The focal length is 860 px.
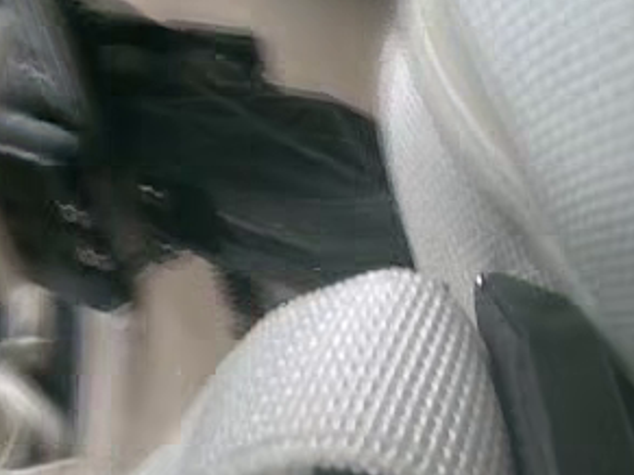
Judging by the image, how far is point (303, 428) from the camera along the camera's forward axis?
0.064 metres

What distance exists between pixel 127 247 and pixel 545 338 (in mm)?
123

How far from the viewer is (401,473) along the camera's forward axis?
0.059 m

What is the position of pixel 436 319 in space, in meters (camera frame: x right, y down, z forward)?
(0.010, 0.007, 0.071)

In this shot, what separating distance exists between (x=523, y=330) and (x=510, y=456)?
0.010 meters

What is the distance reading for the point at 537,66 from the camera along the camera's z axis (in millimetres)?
72

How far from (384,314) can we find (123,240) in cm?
11.2

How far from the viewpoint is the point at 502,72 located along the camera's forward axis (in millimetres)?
76

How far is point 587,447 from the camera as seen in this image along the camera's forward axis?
6.0 centimetres

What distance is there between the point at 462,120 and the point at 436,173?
12 mm

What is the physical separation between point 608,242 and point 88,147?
11.8 cm

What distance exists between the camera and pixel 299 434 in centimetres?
6.4

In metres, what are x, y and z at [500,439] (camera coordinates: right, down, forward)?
(0.014, 0.015, 0.064)

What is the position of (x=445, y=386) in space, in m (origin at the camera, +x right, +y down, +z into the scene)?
(0.010, 0.011, 0.065)

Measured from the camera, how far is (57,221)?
0.562ft

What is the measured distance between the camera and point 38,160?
0.162 m

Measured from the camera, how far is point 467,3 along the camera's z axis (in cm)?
7.9

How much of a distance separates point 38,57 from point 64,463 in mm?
368
